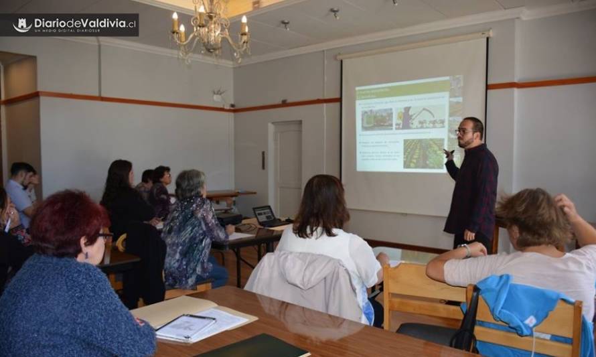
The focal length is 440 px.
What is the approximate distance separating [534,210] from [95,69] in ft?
22.5

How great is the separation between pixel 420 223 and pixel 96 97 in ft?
17.6

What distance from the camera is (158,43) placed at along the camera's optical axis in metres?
7.25

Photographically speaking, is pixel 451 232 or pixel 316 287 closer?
pixel 316 287

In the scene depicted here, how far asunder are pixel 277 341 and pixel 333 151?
6049 millimetres

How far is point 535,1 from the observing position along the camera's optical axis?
5137mm

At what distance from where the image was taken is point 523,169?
5.57m

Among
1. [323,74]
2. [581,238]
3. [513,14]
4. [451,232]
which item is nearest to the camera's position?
[581,238]

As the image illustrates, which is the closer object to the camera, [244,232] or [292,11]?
[244,232]

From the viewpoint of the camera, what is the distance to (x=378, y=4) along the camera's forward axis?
539 centimetres

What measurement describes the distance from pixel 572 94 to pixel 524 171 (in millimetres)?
1055

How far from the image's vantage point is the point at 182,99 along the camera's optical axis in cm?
802

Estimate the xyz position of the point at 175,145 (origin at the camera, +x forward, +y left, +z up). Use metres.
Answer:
(7.96, 2.23, 0.60)

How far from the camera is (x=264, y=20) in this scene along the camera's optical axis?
6102 mm

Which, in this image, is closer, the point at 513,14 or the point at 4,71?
the point at 513,14

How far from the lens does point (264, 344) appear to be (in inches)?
52.2

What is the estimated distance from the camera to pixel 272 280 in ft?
6.66

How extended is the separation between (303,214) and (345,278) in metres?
0.43

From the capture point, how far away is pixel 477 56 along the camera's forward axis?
569 cm

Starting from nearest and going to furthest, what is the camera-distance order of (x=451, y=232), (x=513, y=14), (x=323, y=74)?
(x=451, y=232)
(x=513, y=14)
(x=323, y=74)

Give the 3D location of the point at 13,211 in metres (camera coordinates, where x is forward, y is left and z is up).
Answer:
(2.81, 1.83, -0.22)

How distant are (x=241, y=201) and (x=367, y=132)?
3.16 m

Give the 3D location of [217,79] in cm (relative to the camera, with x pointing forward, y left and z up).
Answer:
(856, 157, 194)
